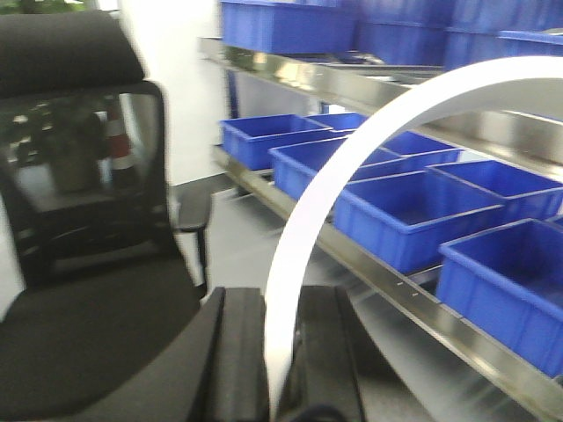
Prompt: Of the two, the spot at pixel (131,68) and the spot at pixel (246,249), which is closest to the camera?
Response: The spot at pixel (131,68).

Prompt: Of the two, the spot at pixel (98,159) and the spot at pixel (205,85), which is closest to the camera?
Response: The spot at pixel (98,159).

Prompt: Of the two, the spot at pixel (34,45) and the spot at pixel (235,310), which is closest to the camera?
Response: The spot at pixel (235,310).

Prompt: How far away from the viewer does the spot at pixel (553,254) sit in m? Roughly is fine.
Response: About 1.2 m.

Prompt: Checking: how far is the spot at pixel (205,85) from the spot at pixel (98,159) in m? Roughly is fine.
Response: About 1.3 m.

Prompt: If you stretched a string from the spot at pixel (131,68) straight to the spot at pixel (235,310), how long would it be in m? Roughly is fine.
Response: About 1.3 m.

